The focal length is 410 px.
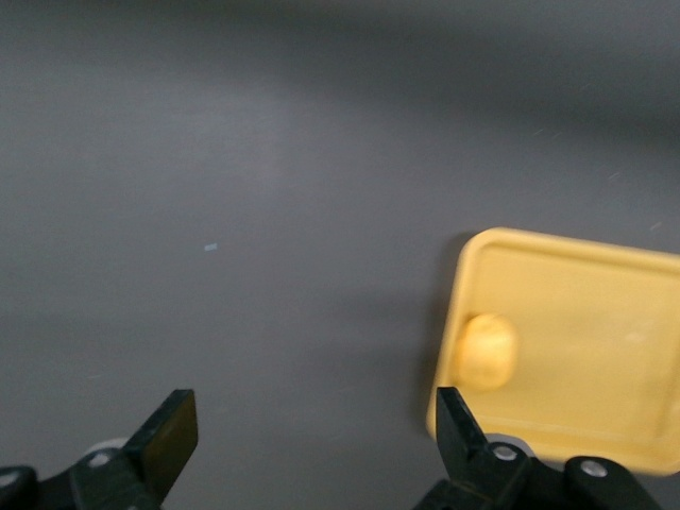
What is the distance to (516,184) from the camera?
1.577 ft

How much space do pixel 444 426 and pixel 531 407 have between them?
1.467 feet

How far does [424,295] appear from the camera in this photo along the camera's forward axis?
497mm

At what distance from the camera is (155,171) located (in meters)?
0.473

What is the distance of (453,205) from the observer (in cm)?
48.3

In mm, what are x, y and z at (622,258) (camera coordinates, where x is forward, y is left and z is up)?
(482, -329, 1)

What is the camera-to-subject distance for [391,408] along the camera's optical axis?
1.689 ft

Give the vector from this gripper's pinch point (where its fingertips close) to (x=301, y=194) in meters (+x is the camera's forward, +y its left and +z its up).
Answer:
(0.315, 0.039, 0.137)

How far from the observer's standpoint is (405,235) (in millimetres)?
487

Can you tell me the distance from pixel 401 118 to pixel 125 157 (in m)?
0.319

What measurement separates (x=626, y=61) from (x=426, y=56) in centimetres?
22.9

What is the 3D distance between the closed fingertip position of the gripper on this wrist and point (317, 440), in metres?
0.392

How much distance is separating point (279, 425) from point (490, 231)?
34.7 cm

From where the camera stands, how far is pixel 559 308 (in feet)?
1.632

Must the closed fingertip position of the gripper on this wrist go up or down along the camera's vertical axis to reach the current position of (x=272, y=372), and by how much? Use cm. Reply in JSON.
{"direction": "down", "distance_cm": 7.7}

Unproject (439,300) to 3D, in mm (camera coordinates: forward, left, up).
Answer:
(498, -116, -49)

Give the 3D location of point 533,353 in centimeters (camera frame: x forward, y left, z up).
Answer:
(50.4, -23.4, -11.5)

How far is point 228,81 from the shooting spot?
46.2 centimetres

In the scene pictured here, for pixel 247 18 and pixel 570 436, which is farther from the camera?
pixel 570 436

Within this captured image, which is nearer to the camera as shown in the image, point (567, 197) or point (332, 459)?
point (567, 197)

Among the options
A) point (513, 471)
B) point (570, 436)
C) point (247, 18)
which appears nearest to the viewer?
point (513, 471)

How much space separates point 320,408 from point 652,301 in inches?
16.91

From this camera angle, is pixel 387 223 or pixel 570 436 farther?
pixel 570 436

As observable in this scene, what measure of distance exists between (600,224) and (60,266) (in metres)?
0.647

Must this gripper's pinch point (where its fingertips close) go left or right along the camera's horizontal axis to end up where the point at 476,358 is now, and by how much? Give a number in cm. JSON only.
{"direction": "right", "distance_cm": 15.9}

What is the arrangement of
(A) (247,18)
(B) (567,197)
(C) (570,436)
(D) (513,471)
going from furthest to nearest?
1. (C) (570,436)
2. (B) (567,197)
3. (A) (247,18)
4. (D) (513,471)

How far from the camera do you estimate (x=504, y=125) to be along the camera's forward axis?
47.2cm
